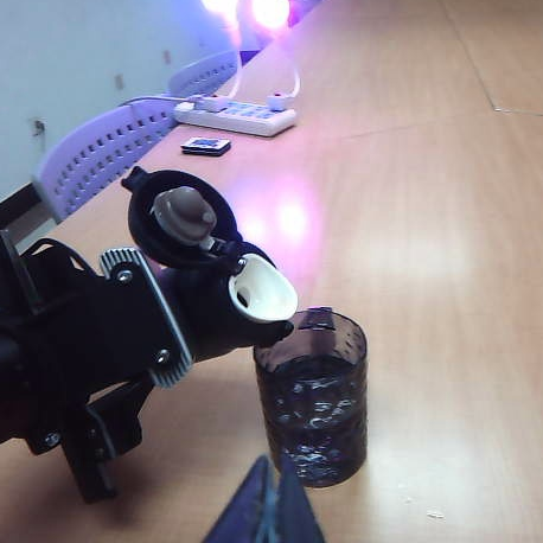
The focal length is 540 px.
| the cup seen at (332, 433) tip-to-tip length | 121mm |
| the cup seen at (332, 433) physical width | 70mm |
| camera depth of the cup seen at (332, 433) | 358mm |
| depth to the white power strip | 1126mm |
